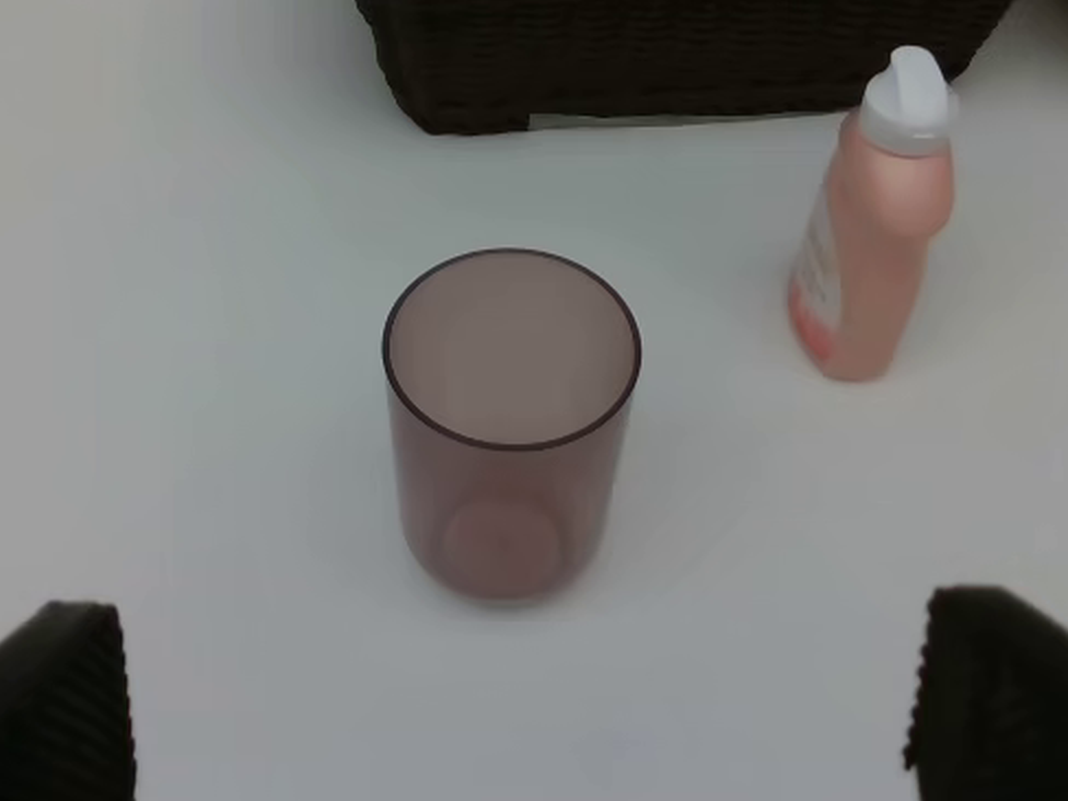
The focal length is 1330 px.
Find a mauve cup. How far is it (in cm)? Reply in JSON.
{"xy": [513, 351], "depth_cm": 40.0}
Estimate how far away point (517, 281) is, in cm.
38.2
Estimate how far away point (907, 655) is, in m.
0.406
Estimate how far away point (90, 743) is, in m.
0.106
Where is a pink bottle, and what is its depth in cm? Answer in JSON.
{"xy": [889, 187], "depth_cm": 41.3}
